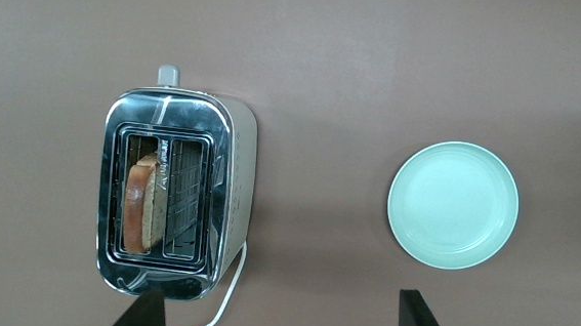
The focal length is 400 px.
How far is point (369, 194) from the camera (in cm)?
63.2
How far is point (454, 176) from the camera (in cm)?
61.8
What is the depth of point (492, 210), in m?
0.619
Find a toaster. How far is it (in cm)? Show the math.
Position in the image: (201, 133)
Opposite edges: (166, 297), (185, 89)
Size in pixels = sqrt((185 - 166)^2 + (297 - 89)^2) = 209 px
Actual size ≈ 24.6 cm
Depth = focal length * actual size / size in pixels = 400 * 24.6 / 209 = 47.1 cm
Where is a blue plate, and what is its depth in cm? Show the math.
Position in the image: (452, 200)
Opposite edges: (387, 205), (517, 205)
Size in pixels = 517 - 387 = 130 px
Actual size ≈ 19.9 cm
Depth = focal length * actual size / size in pixels = 400 * 19.9 / 130 = 61.2 cm
